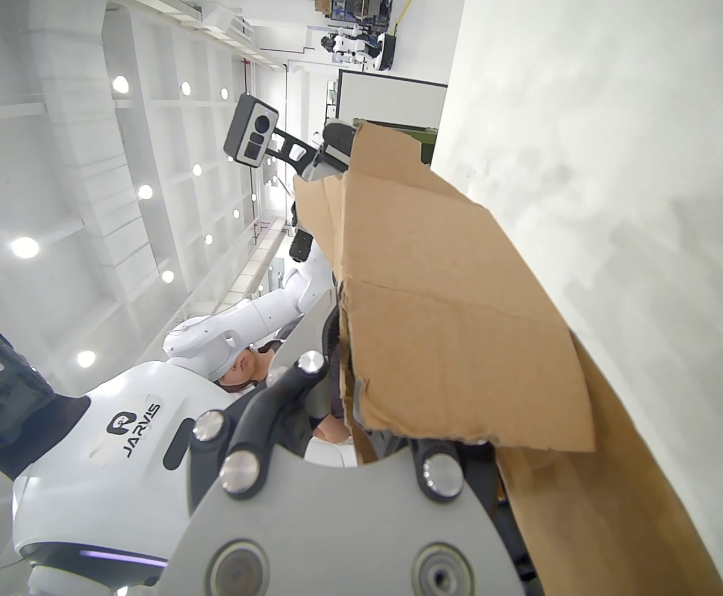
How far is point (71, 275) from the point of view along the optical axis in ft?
11.664

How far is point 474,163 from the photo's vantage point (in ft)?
1.323

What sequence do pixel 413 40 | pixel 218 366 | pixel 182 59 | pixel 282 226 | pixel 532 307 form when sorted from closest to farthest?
1. pixel 532 307
2. pixel 218 366
3. pixel 413 40
4. pixel 182 59
5. pixel 282 226

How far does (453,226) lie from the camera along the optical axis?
115 millimetres

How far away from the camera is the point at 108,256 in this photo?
12.884 ft

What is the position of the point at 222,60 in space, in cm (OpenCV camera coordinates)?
(-277.4, -481.9, 549.9)

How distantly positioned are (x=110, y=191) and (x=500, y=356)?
5465 millimetres

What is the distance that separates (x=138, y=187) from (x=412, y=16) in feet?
15.933

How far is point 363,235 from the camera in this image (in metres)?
0.097

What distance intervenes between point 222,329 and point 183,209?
5.776 meters

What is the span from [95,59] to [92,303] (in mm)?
3427

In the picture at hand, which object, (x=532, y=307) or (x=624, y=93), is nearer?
(x=532, y=307)

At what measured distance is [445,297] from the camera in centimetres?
8.8

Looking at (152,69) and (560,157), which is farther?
(152,69)

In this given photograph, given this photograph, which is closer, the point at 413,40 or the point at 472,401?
the point at 472,401

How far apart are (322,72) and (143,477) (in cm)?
720.6

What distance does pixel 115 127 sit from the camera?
12.445 ft

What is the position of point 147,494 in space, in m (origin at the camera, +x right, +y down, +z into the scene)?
(-0.246, 0.254, 0.299)

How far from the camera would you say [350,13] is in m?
3.604

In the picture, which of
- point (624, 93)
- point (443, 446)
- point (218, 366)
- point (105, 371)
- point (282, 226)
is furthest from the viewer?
point (282, 226)

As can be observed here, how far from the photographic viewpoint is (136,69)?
12.214 ft

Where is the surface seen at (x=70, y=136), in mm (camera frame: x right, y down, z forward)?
(-3670, -1929, 3197)

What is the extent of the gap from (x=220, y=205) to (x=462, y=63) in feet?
22.681
